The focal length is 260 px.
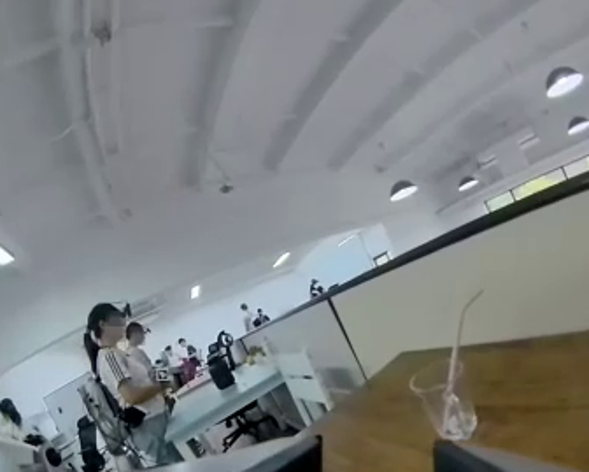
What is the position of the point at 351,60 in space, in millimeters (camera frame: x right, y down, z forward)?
(567, -2188, 3117)

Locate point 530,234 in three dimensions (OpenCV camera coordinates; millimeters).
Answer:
(433, -30, 379)

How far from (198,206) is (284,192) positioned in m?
1.440

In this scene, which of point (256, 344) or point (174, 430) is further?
point (256, 344)

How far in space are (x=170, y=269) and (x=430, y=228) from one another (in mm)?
5153

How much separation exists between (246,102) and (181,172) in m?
1.424

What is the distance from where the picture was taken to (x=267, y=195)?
15.684 ft

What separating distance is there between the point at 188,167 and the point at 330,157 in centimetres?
245.2

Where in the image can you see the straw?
(453, 364)

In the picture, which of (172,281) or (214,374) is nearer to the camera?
(214,374)

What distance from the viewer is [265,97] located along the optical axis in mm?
3462

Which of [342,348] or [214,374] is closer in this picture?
[342,348]

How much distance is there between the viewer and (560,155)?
12.010ft

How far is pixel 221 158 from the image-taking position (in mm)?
4129

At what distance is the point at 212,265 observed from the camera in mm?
4237

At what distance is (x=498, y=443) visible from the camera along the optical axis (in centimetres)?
19.4

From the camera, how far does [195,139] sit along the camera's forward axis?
365.1 cm

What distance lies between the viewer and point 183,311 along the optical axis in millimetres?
5548
